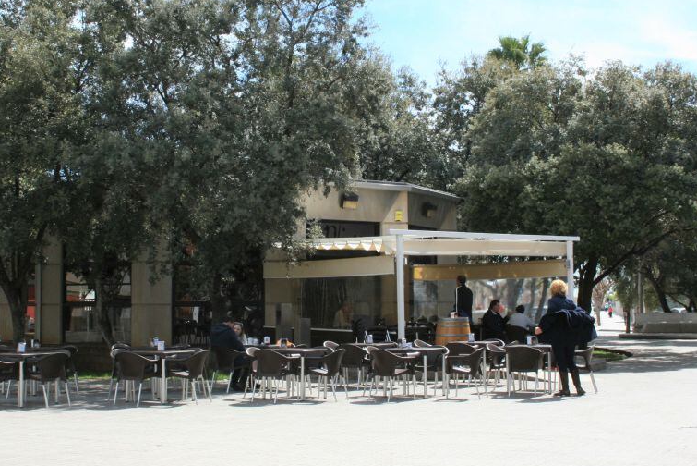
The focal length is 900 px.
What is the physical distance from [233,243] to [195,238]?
1.01 meters

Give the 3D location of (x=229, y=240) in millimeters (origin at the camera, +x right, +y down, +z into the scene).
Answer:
(-2444, 161, 18365)

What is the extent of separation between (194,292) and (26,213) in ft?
14.2

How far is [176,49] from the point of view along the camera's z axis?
17504 millimetres

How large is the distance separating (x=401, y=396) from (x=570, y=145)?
1044cm

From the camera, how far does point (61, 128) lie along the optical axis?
17461 millimetres

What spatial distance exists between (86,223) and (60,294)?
577 cm

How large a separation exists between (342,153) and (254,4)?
3449 millimetres

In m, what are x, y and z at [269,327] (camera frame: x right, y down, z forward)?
(-1.98, 2.36, 22.43)

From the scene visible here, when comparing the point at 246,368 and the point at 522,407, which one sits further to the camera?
the point at 246,368

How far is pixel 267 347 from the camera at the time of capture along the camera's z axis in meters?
14.3

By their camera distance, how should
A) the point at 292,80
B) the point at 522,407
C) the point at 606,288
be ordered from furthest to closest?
the point at 606,288 → the point at 292,80 → the point at 522,407

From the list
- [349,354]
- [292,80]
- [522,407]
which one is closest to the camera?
[522,407]

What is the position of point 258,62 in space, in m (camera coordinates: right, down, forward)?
(-1.76, -3.34, 17.49)

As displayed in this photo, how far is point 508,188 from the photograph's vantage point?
24.0 meters

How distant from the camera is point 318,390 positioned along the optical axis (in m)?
13.8

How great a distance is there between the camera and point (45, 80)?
17.1m

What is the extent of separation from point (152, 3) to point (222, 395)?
771cm

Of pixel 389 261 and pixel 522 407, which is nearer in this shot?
pixel 522 407

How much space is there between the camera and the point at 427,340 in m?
21.2

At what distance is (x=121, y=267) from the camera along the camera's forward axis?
2242cm

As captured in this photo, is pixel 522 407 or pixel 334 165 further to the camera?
pixel 334 165

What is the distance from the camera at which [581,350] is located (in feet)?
50.5
